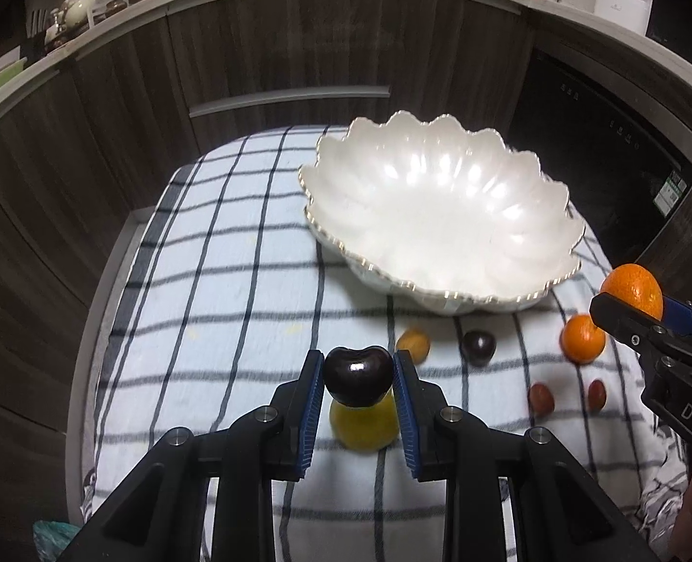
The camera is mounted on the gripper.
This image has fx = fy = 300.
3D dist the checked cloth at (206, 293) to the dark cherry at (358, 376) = 0.20 metres
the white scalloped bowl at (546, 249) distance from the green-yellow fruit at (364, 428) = 0.24 metres
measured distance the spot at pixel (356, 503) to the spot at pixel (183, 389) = 0.16 metres
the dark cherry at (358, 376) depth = 0.11 metres
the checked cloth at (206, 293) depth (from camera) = 0.26 metres
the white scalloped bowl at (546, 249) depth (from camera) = 0.25 metres
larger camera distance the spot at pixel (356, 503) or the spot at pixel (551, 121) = the spot at pixel (551, 121)
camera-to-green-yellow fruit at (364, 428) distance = 0.16 metres
